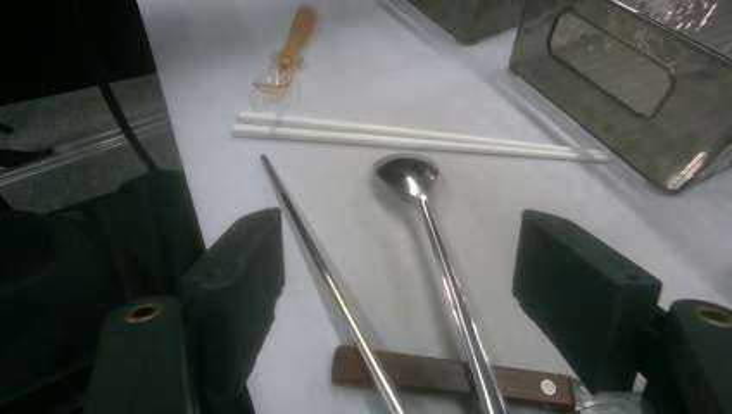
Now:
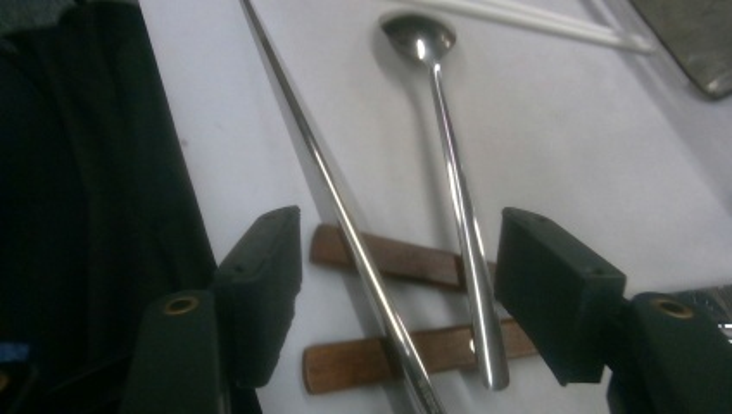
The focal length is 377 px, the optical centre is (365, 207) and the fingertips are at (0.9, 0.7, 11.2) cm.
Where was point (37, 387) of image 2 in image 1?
out of view
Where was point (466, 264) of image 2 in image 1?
[473, 371]
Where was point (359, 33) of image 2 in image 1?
[359, 179]
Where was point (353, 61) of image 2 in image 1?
[356, 201]
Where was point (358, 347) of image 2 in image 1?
out of view
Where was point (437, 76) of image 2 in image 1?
[425, 203]
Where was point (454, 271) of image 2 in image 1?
[465, 378]
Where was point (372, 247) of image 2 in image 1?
[385, 363]
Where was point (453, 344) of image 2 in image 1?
out of view
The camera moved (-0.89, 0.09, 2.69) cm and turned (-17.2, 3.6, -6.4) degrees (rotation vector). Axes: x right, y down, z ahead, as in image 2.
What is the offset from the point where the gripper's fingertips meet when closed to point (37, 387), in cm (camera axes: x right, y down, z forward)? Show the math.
In image 1: out of view, so can't triangulate
Estimated depth ≈ 16.1 cm
Right of the camera = (x - centre x) × depth / focal length = (37 - 365) × 16.1 / 377 = -14.0 cm
Down from the camera = (y - centre y) × depth / focal length = (387 - 207) × 16.1 / 377 = 7.7 cm
Offset = (right, down, depth) - fingertips = (-14.0, 7.7, 16.1) - (0.9, 0.7, 11.2) = (-14.9, 7.0, 4.9) cm
Between the fingers? no
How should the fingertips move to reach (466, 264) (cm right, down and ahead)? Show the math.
In image 1: (473, 371)
Lens distortion: small
Corrected for the turn = (473, 371) rotated by (17.2, -3.6, 6.4) degrees = (429, 256)
Shift in x = 429 - 466 = -37 px
Pixels from centre = 429 - 365 = 64 px
Depth = (focal length × move right - pixels from centre × move ahead) / shift = (377 × (-0.89) - 64 × 2.69) / (-37) = (-335.53 - 172.16) / (-37) = -507.69 / (-37) = 13.7 cm
Right of the camera = (x - centre x) × depth / focal length = (466 - 365) × 13.7 / 377 = 3.7 cm
Down from the camera = (y - centre y) × depth / focal length = (264 - 207) × 13.7 / 377 = 2.1 cm
Offset = (right, down, depth) - fingertips = (3.7, 2.1, 13.7) - (0.9, 0.7, 11.2) = (2.8, 1.4, 2.5) cm
Between the fingers? no
